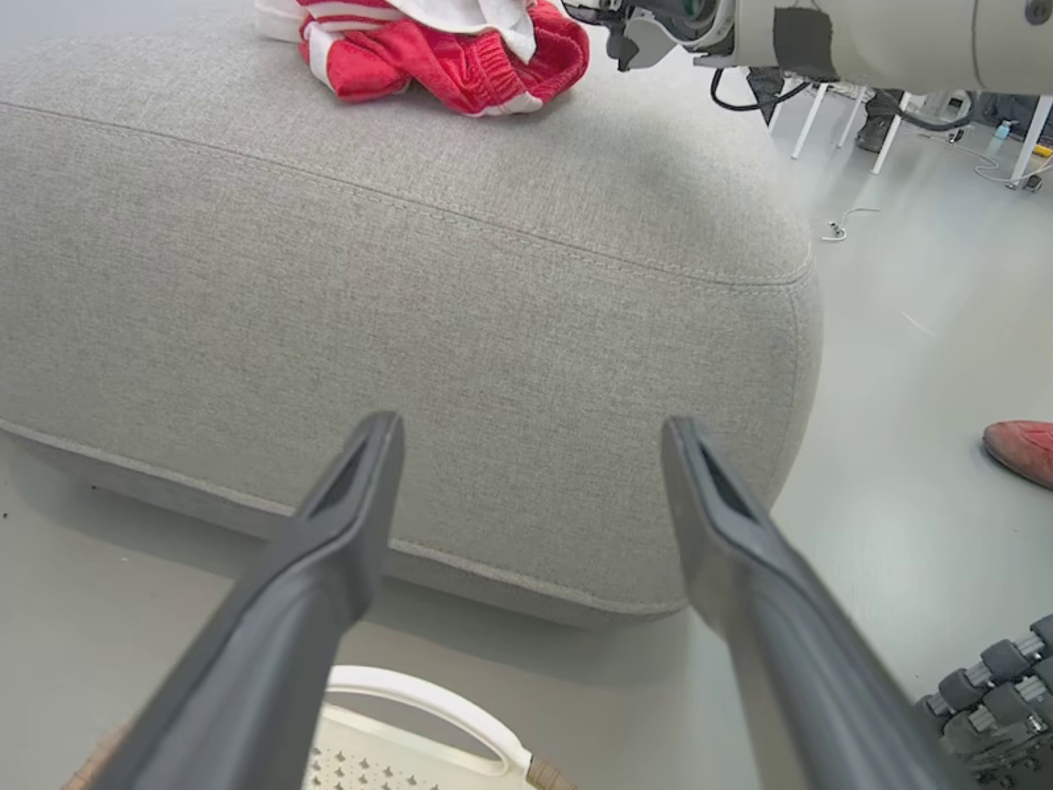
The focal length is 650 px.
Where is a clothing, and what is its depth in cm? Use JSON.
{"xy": [433, 40], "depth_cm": 34.4}
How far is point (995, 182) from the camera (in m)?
2.198
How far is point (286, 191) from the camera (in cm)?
32.1
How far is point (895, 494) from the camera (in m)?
0.743
